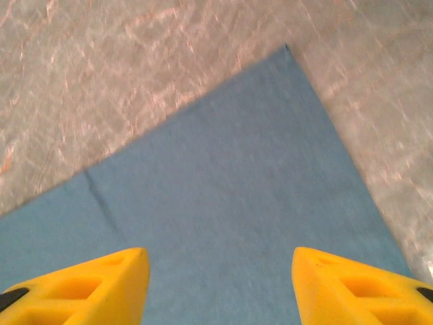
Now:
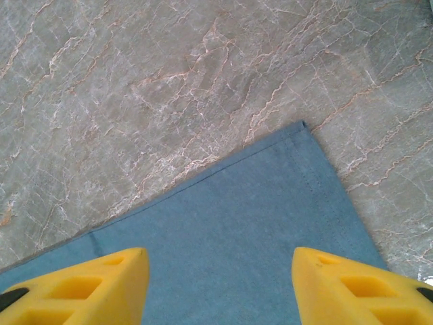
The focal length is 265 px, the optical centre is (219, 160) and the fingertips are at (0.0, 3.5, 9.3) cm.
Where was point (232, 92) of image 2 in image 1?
[220, 25]
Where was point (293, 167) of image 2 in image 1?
[278, 93]
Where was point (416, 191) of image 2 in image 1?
[394, 112]
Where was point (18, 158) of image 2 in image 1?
[18, 103]
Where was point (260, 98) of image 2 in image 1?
[246, 29]
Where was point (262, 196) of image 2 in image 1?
[248, 122]
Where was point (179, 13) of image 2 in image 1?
out of view
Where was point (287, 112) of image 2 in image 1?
[272, 42]
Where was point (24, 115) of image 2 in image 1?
[23, 61]
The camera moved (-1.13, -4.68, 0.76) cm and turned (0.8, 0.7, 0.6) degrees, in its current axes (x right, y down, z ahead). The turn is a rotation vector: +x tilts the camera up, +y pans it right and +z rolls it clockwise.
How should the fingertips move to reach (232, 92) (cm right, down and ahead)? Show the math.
In image 1: (220, 25)
Lens distortion: small
Without the rotation = (220, 25) rotated by (-0.8, -0.7, -0.6) degrees = (215, 30)
Shift in y = 30 − 92 = -62 px
Pixels from centre = 30 − 160 = -130 px
Depth = (focal length × move down − pixels from centre × move ahead) ÷ shift = (265 × (-4.68) − (-130) × 0.76) ÷ (-62) = (-1240.2 − (-98.8)) ÷ (-62) = -1141.4 ÷ (-62) = 18.4 cm
Right of the camera = (x − centre x) × depth ÷ focal length = (232 − 219) × 18.4 ÷ 265 = 0.9 cm
Down from the camera = (y − centre y) × depth ÷ focal length = (92 − 160) × 18.4 ÷ 265 = -4.7 cm
From the fingertips = (right, down, depth) − fingertips = (0.9, -4.7, 18.4) − (0.0, 3.5, 9.3) = (0.9, -8.2, 9.1) cm
If I closed now, would that point be between the fingertips? no
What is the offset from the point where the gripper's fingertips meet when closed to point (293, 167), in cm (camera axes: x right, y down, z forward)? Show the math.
In image 1: (278, 93)
Lens distortion: small
Without the rotation = (278, 93) rotated by (-0.8, -0.7, -0.6) degrees = (274, 97)
Shift in y = 97 − 167 = -70 px
Pixels from centre = 97 − 160 = -63 px
Depth = (focal length × move down − pixels from centre × move ahead) ÷ shift = (265 × (-4.68) − (-63) × 0.76) ÷ (-70) = (-1240.2 − (-47.88)) ÷ (-70) = -1192.32 ÷ (-70) = 17.0 cm
Right of the camera = (x − centre x) × depth ÷ focal length = (293 − 219) × 17.0 ÷ 265 = 4.7 cm
Down from the camera = (y − centre y) × depth ÷ focal length = (167 − 160) × 17.0 ÷ 265 = 0.4 cm
From the fingertips = (right, down, depth) − fingertips = (4.7, 0.4, 17.0) − (0.0, 3.5, 9.3) = (4.7, -3.1, 7.7) cm
If I closed now, would that point be between the fingertips? no
